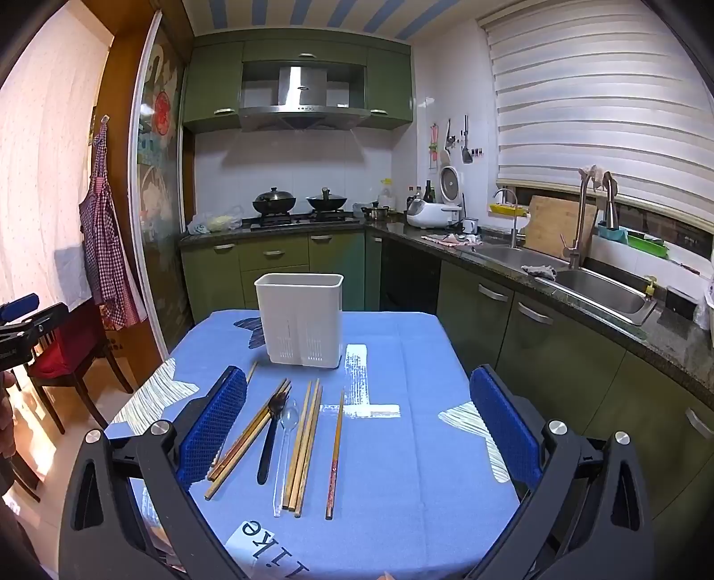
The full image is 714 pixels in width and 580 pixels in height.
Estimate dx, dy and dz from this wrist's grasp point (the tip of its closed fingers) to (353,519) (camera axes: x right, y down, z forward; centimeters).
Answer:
(-0.2, 20.0, 8.7)

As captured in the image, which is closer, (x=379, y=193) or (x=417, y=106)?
(x=417, y=106)

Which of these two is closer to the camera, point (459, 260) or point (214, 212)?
point (459, 260)

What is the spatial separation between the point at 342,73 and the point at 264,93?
67.0 cm

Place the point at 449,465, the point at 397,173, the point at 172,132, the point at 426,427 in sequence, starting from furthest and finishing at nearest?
the point at 397,173, the point at 172,132, the point at 426,427, the point at 449,465

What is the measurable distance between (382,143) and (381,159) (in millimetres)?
159

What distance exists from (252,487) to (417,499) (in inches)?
7.46

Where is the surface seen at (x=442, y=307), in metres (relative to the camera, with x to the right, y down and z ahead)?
(0.373, 0.056, 1.133)

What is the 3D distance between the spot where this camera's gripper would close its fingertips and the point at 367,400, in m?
0.302

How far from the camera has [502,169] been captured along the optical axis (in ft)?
4.440

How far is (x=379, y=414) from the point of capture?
37.5 centimetres

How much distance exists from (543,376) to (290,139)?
2.302 meters

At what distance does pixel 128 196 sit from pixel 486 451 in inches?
57.29

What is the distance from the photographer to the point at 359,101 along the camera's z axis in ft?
5.896

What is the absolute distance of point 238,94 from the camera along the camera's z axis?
4.657 feet

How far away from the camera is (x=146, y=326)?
3.522 feet

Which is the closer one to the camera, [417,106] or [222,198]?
[417,106]

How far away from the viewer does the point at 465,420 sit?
347 mm

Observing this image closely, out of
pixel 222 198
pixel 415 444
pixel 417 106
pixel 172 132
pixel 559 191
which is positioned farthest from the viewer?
pixel 222 198

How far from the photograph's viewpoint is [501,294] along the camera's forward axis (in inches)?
31.12

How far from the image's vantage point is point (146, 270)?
1054 mm

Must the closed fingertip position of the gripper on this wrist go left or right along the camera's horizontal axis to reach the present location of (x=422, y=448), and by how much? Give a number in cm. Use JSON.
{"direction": "right", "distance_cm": 8.7}

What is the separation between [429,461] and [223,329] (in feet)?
1.770

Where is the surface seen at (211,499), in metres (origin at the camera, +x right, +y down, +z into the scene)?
(-0.164, 0.236, 0.218)

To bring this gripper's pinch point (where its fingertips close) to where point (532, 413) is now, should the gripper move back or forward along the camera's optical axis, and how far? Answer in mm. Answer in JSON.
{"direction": "back", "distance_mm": 63}

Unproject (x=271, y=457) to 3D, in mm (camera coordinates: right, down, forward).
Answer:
(-105, 207, 293)

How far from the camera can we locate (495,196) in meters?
1.433
